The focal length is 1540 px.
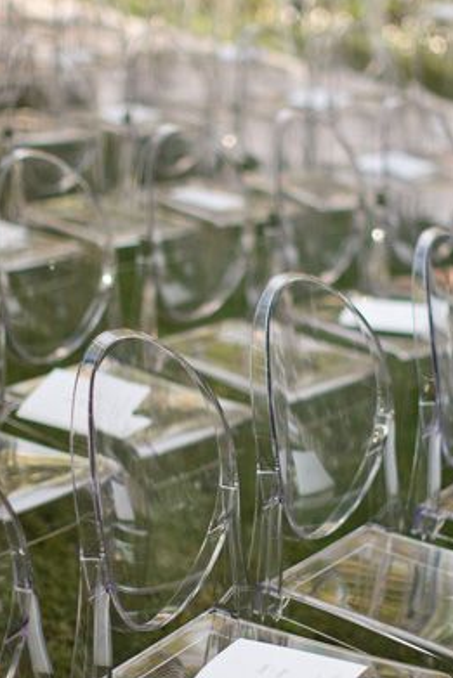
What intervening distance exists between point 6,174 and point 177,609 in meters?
1.50

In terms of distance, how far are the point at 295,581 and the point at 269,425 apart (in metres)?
0.34

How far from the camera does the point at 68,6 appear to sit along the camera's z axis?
22.4 ft

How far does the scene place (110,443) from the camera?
2663 millimetres

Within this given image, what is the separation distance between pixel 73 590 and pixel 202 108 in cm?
302

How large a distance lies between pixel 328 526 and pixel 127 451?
0.43 meters

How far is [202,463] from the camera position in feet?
8.73

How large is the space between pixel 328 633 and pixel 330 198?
7.44ft

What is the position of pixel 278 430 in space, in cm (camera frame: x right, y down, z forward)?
(9, 16, 261)

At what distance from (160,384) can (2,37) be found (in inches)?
154

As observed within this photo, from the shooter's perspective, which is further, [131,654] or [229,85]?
[229,85]

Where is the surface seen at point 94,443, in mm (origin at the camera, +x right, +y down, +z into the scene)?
(-200, 158, 2340)

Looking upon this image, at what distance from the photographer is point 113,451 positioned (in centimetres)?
266

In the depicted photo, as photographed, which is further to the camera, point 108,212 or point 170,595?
point 108,212

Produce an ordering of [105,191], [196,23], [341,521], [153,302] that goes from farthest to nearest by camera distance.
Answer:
[196,23], [105,191], [153,302], [341,521]

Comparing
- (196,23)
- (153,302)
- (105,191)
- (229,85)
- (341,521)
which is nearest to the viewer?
(341,521)

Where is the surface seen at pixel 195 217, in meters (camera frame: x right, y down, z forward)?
(-0.09, -0.33, 4.26)

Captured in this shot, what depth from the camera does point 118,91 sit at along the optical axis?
686cm

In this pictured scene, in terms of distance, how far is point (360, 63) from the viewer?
7.64 meters

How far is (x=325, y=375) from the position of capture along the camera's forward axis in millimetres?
3151

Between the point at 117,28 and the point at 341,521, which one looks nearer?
the point at 341,521

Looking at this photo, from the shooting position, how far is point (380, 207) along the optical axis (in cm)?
484

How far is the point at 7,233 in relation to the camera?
3780mm
